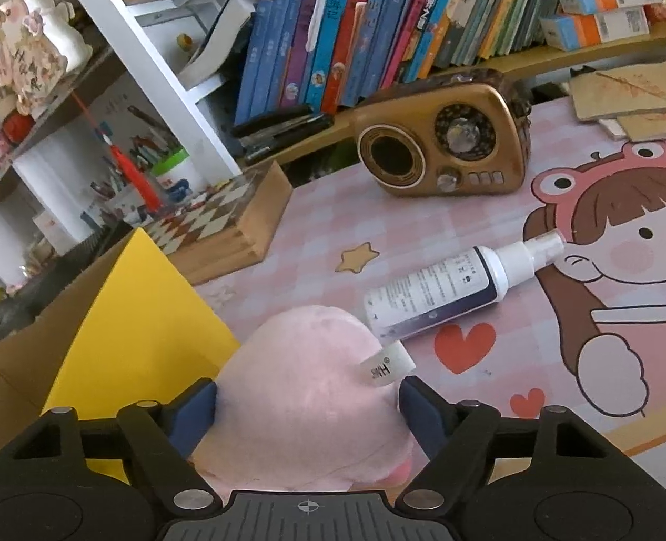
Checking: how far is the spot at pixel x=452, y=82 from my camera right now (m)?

0.239m

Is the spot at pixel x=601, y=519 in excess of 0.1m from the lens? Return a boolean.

False

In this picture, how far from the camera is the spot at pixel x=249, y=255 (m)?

0.362m

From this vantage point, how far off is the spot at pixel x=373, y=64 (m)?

0.445m

